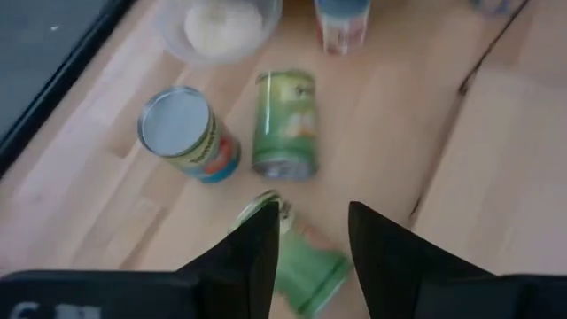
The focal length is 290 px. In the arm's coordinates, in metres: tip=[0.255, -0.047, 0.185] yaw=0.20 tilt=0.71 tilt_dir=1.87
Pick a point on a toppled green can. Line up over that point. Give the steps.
Toppled green can: pixel (301, 260)
Going straight down, the gripper lands at: (313, 243)
Gap right in the image ≈ -0.009 m
Gap up in the image ≈ -0.014 m
Image right, in the arm's axes = (cos(yaw), sin(yaw)) = (cos(0.20), sin(0.20)) = (0.980, 0.199)
Image up, in the arm's axes = (-sin(yaw), cos(yaw)) = (-0.199, 0.980)
Move = gap right × image right + gap up × image up = -0.009 × (0.980, 0.199) + (-0.014) × (-0.199, 0.980) = (-0.006, -0.016) m
Target = tip + move = (0.255, -0.047) + (-0.006, -0.016) = (0.249, -0.063) m
Distance to move = √((-0.006)² + (-0.016)²) = 0.017 m
Lined up to begin with (within 0.02 m)? 0.017 < 0.02, so yes
